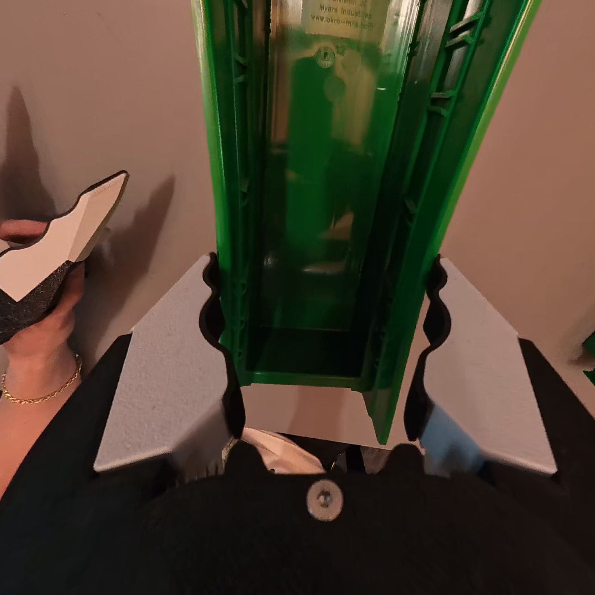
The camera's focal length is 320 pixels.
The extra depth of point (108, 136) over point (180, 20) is 0.045 m.
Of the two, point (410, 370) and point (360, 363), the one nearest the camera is point (360, 363).
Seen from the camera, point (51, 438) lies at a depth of 0.068 m.
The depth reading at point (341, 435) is 0.453 m.
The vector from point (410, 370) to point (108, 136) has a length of 0.371 m.
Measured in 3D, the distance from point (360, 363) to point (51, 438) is 0.180 m.
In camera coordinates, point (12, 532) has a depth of 0.056 m.
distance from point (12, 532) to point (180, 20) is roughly 0.268 m
